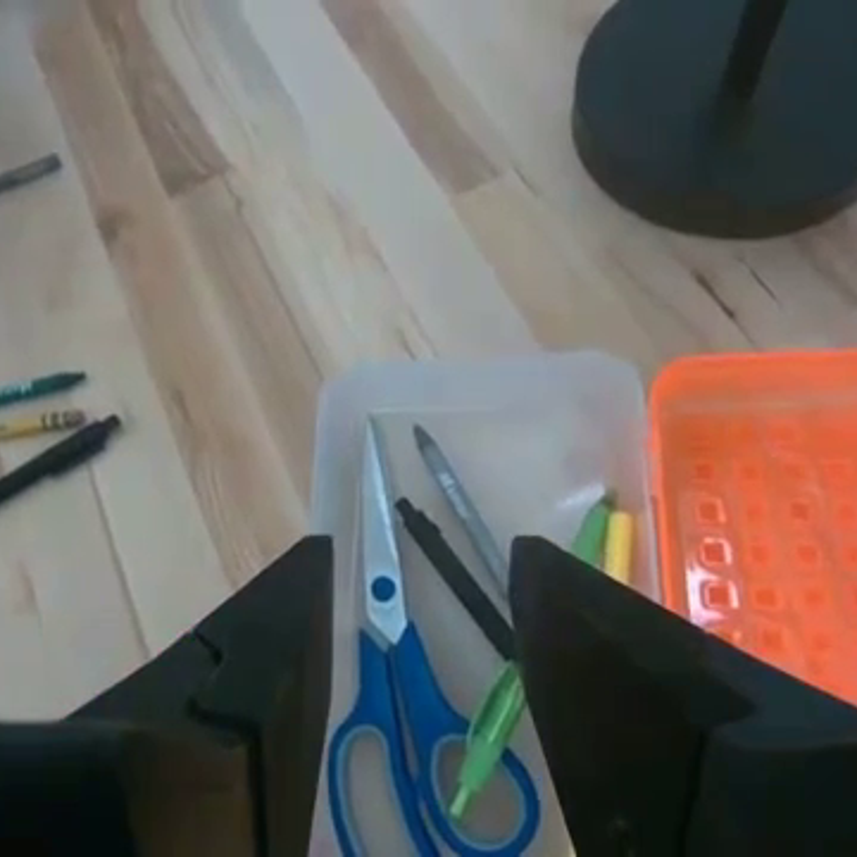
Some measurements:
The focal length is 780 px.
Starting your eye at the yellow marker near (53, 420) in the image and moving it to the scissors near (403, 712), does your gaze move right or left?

Right.

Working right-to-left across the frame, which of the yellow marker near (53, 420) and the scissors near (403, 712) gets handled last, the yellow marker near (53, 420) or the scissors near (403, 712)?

The yellow marker.

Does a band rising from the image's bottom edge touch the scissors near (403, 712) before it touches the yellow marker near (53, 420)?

Yes.

